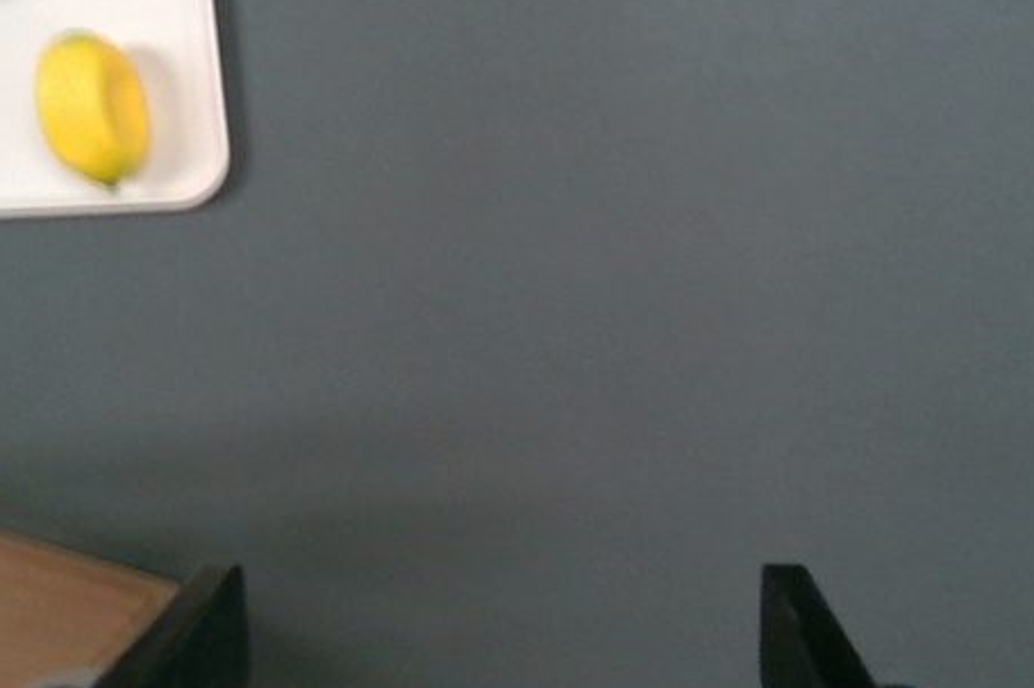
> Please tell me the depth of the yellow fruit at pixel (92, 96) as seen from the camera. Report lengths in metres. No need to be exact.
0.47 m
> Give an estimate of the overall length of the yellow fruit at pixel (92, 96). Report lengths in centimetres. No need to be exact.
8 cm
